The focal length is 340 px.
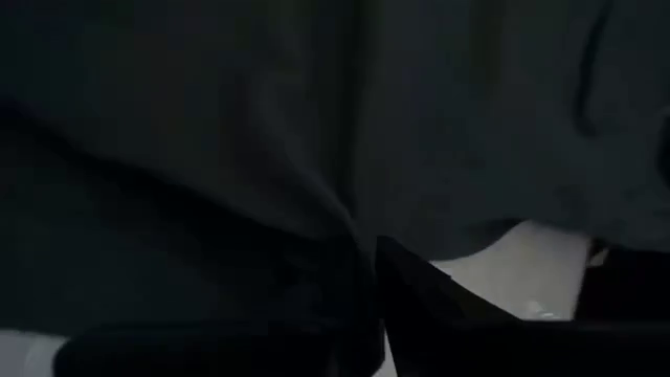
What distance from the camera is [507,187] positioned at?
21.9 cm

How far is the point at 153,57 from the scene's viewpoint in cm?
11.9

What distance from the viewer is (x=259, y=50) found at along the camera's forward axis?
133mm

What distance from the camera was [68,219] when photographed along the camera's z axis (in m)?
0.12

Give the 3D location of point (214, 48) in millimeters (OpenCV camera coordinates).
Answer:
(-46, -54, 127)

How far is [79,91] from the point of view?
0.11 m

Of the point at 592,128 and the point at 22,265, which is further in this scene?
the point at 592,128

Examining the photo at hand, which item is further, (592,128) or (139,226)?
(592,128)

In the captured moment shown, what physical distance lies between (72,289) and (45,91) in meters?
0.07

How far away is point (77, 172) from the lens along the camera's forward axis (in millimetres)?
119

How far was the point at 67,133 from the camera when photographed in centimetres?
11.2

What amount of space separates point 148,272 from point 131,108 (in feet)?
0.20

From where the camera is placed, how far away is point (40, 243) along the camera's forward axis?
0.379 feet

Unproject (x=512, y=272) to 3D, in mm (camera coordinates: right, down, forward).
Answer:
(139, 65, 268)

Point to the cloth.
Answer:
(345,224)

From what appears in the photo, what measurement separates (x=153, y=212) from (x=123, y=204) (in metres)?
0.01

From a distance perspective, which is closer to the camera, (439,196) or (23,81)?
(23,81)
